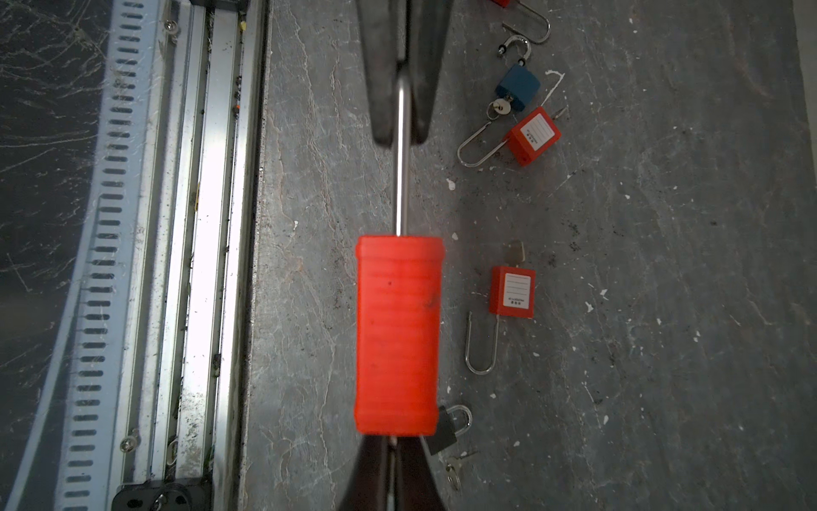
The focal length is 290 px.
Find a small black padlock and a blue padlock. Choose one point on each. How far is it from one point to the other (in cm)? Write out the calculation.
Small black padlock: at (444, 439), depth ≈ 27.0 cm
Blue padlock: at (517, 87), depth ≈ 31.2 cm
Gap in the image plane ≈ 34.4 cm
Depth gap = 31.2 - 27.0 = 4.2 cm
Straight-line distance = √(gap in the image plane² + depth gap²) = √(34.4² + 4.2²) = 34.7 cm
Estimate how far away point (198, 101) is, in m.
0.276
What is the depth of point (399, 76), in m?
0.070
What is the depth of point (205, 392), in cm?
25.4
